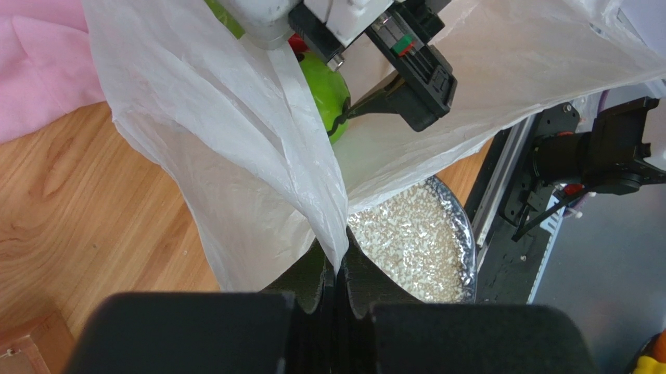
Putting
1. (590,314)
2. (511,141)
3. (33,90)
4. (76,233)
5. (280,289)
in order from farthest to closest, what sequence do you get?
1. (590,314)
2. (511,141)
3. (76,233)
4. (33,90)
5. (280,289)

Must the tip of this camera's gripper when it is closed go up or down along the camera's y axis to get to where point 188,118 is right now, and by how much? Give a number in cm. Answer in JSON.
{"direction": "up", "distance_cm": 4.4}

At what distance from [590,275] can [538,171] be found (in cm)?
20.4

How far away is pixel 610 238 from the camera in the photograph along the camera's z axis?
524mm

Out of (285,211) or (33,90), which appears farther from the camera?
(33,90)

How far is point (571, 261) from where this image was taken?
484 millimetres

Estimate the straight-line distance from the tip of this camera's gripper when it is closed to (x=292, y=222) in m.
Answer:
0.047

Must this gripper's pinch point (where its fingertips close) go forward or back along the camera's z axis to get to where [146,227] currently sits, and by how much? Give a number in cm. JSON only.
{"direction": "forward", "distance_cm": 12.3}

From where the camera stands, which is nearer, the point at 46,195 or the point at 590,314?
the point at 46,195

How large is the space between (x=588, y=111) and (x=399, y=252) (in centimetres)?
38.7

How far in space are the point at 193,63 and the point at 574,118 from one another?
1.761ft

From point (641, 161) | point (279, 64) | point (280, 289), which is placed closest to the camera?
point (280, 289)

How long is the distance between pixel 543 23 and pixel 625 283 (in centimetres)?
49.7

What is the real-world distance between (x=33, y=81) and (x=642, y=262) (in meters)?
0.814

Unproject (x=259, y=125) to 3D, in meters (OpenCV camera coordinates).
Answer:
(-0.026, -0.022, 0.114)

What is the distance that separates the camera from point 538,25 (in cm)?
26.6

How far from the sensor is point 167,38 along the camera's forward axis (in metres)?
0.117

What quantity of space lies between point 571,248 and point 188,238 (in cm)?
50.7

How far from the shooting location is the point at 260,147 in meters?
0.112

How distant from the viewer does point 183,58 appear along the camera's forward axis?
11.7cm

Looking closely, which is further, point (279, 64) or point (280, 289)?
point (279, 64)

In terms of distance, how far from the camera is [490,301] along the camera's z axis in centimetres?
42.0

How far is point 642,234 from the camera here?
55.9 cm

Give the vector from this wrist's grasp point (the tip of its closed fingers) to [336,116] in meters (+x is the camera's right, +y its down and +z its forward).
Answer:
(0.000, -0.076, 0.109)

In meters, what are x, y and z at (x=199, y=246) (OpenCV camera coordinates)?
(-0.118, 0.048, 0.288)

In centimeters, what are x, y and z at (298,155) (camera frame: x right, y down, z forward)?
(-1.3, -1.1, 11.2)

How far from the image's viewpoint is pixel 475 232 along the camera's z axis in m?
0.422
